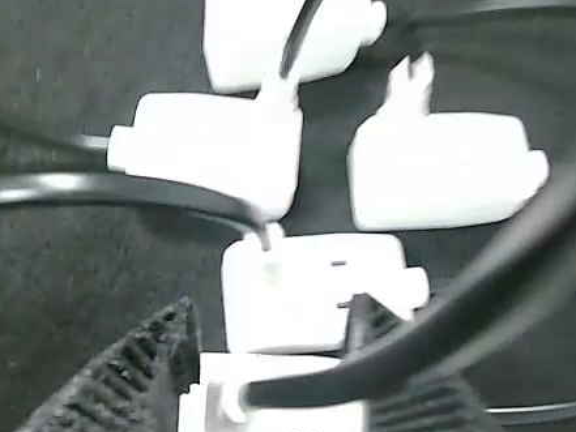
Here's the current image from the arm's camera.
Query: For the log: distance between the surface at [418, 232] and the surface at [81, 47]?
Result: about 12.8 centimetres
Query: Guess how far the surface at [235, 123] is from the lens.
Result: about 16.9 centimetres
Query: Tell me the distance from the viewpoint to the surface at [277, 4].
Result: about 18.1 centimetres
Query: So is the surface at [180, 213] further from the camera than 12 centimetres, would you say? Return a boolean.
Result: true
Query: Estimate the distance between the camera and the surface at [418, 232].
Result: about 18.7 centimetres
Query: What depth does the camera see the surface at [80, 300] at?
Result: about 16.9 centimetres
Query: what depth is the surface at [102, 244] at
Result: about 17.6 centimetres
